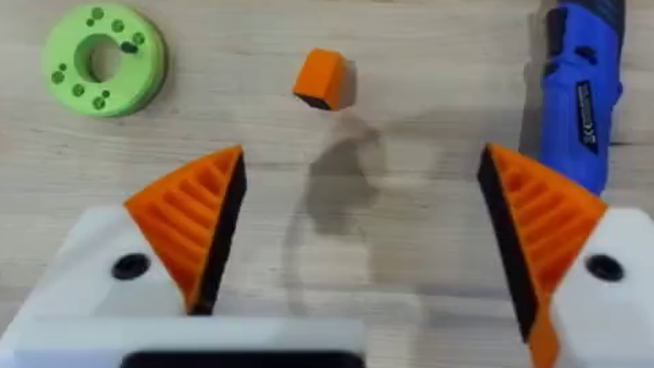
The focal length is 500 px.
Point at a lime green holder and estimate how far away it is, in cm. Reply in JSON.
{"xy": [98, 23], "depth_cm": 37.9}
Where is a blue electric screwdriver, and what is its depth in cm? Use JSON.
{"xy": [586, 18], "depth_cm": 35.0}
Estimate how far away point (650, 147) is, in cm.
38.1
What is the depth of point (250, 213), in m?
0.389
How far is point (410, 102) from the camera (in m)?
0.389
